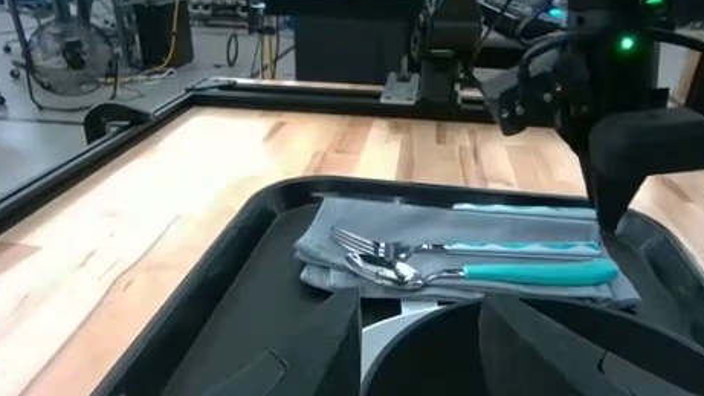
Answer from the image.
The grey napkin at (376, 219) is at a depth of 42cm.
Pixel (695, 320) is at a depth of 32cm.
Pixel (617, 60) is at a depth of 30cm.
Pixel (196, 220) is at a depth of 46cm.
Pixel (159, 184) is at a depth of 53cm.
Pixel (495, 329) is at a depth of 9cm.
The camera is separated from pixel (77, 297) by 36cm.
